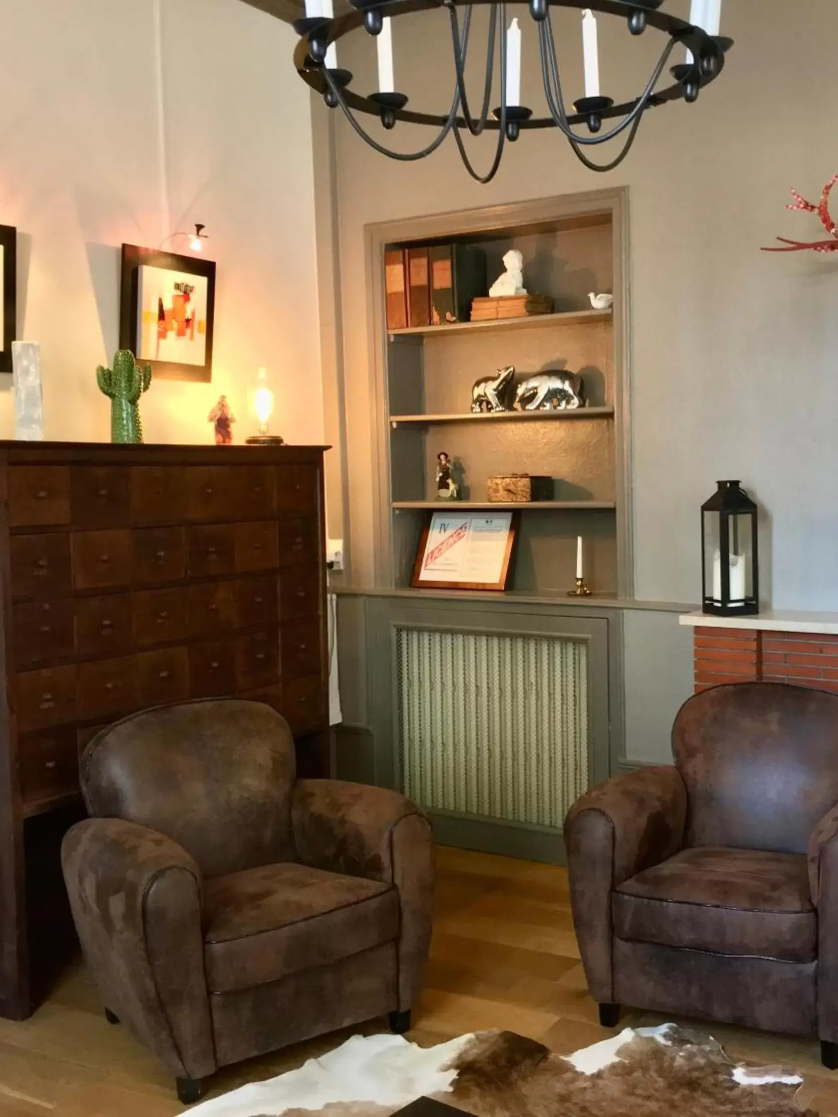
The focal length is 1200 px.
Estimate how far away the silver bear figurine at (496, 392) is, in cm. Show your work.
Edge pixels: (503, 367), (503, 411)
Physical size: about 17.5 cm
Apparent size = 411 - 367 = 44 px
Depth = focal length * physical size / apparent size = 1200 * 17.5 / 44 = 477.3 cm
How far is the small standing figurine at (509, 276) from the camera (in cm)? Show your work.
Edge pixels: (509, 250), (509, 296)
Physical size: about 18.2 cm
Apparent size = 296 - 250 = 46 px
Depth = focal length * physical size / apparent size = 1200 * 18.2 / 46 = 474.8 cm
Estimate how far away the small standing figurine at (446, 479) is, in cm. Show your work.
Edge pixels: (447, 452), (447, 500)
Physical size: about 19.9 cm
Apparent size = 500 - 452 = 48 px
Depth = focal length * physical size / apparent size = 1200 * 19.9 / 48 = 497.5 cm
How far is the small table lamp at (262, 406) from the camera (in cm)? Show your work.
Edge pixels: (264, 369), (264, 445)
Physical size: about 28.4 cm
Apparent size = 445 - 369 = 76 px
Depth = focal length * physical size / apparent size = 1200 * 28.4 / 76 = 448.4 cm
